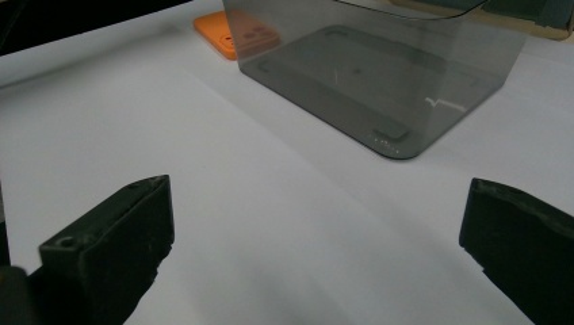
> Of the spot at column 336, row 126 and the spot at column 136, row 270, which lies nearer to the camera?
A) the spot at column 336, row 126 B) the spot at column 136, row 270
B
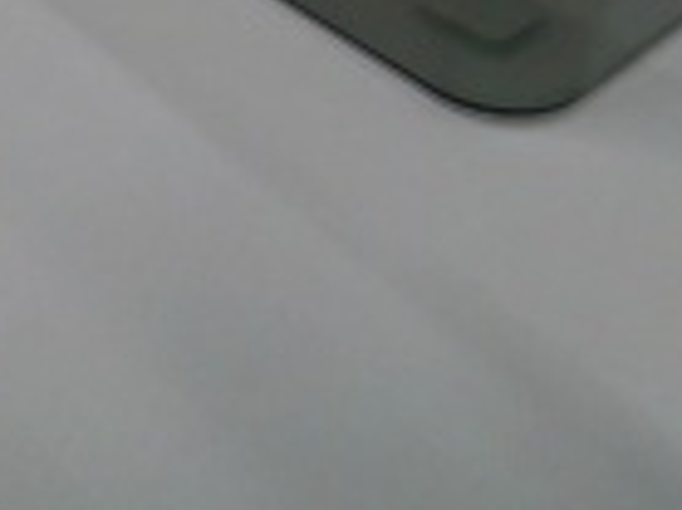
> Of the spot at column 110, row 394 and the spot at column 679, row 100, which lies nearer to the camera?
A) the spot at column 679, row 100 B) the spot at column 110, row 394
B
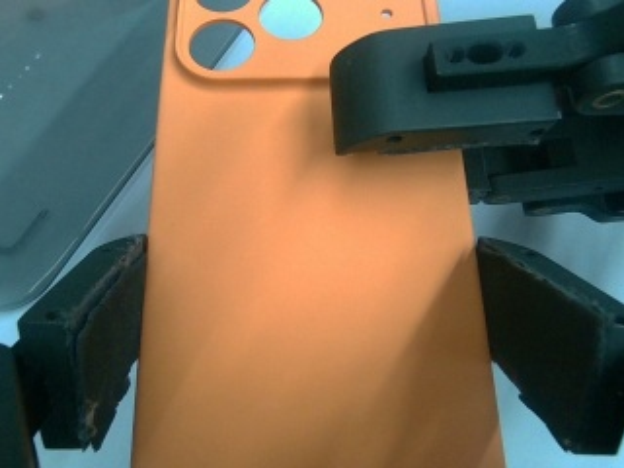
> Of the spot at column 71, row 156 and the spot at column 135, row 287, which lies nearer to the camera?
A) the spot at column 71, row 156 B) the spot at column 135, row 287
B
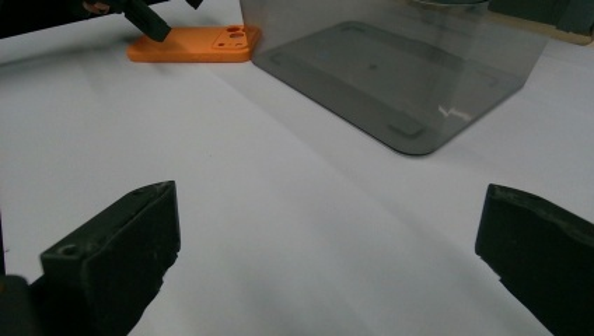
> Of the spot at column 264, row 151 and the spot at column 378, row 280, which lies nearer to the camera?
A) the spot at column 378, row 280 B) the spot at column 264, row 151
A
